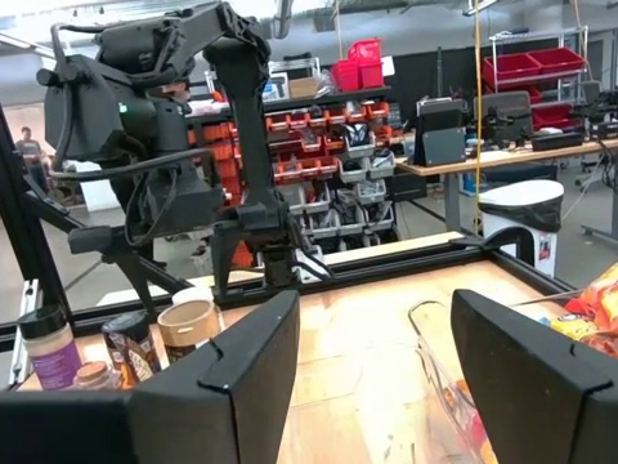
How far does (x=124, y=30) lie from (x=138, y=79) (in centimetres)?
6.1

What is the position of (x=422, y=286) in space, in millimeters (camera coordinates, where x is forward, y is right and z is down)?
(673, 187, 90)

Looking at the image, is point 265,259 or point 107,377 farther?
point 265,259

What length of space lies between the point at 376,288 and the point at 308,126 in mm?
1745

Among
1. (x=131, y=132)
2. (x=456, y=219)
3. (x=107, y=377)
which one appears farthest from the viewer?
(x=456, y=219)

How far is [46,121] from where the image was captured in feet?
1.10

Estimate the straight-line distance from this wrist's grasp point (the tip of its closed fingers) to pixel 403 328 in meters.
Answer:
0.48

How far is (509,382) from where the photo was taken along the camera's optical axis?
75 millimetres

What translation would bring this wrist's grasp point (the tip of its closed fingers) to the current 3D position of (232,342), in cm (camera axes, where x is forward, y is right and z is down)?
(-3.3, -3.1, 0.0)

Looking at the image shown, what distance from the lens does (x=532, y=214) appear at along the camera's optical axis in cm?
207.7

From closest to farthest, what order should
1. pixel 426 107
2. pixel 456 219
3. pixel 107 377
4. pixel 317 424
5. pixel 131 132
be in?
pixel 131 132 < pixel 317 424 < pixel 107 377 < pixel 426 107 < pixel 456 219

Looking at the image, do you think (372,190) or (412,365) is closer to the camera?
(412,365)

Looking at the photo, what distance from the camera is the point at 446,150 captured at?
7.481ft

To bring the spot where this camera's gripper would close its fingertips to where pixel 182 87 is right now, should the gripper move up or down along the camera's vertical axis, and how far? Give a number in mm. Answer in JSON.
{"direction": "up", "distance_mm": 161}

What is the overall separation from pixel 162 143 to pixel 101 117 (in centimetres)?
6.7

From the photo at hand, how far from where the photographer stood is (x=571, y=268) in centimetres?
249.5

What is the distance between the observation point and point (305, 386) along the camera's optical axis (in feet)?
1.55

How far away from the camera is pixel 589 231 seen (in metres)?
2.91

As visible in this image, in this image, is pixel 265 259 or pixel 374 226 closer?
pixel 265 259

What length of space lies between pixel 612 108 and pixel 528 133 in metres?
0.49

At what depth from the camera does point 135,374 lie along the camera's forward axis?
1.264 ft

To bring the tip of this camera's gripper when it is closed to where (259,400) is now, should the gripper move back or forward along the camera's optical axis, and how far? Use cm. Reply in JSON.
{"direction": "back", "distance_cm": 3.7}

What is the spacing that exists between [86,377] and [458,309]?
1.576 feet

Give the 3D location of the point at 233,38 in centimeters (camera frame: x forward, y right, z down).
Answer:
(57.5, -10.2, -26.4)

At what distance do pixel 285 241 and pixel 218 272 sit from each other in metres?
0.23

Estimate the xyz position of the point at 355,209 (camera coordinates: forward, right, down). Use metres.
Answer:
(2.410, 0.276, -0.130)

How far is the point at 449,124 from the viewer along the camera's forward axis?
7.534 ft
